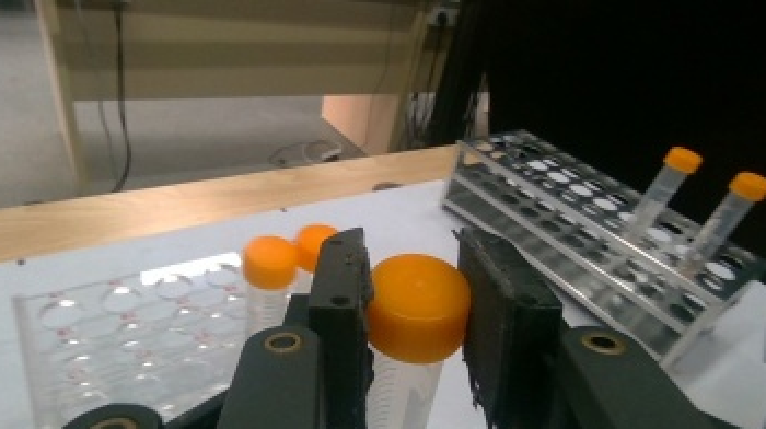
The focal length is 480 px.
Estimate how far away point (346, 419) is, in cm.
8.1
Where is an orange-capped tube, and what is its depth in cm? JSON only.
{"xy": [419, 305], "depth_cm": 9.7}
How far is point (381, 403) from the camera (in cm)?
11.7
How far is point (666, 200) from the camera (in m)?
0.36
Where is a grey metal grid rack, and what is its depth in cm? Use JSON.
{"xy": [648, 296], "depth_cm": 34.6}
